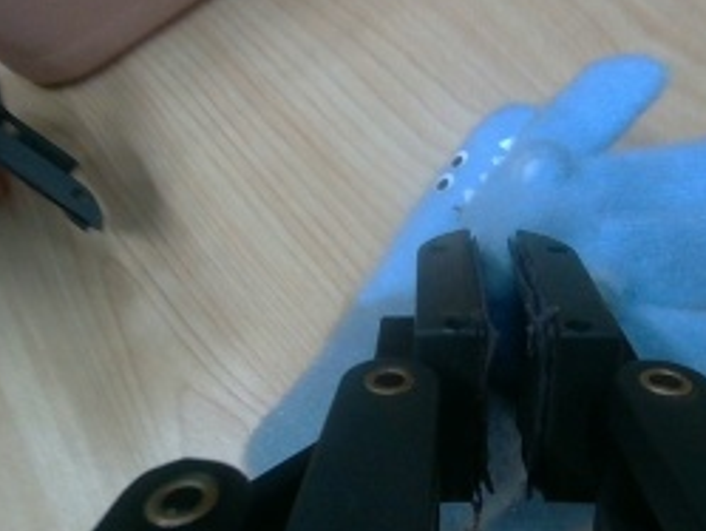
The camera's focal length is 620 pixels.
I'd like the distance from the camera to point (x=353, y=100). A rough figure will do. Answer in a sentence.
Answer: The distance between the lens and point (x=353, y=100) is 9 inches.
I'd like the distance from the camera to point (x=26, y=472). A rough figure will do. Answer in a sentence.
Answer: The distance between the lens and point (x=26, y=472) is 8 inches.
I'd like the distance from the camera to point (x=157, y=197). A rough figure will do. Answer in a sentence.
Answer: The distance between the lens and point (x=157, y=197) is 9 inches.
I'd like the distance from the camera to point (x=97, y=117). A rough figure will do. Answer in a sentence.
Answer: The distance between the lens and point (x=97, y=117) is 10 inches.
I'd like the distance from the camera to point (x=472, y=293). A rough figure will do. Answer in a sentence.
Answer: The distance between the lens and point (x=472, y=293) is 3 inches.
I'd like the distance from the camera to point (x=236, y=132). A rough figure will do. Answer in a sentence.
Answer: The distance between the lens and point (x=236, y=132) is 9 inches.
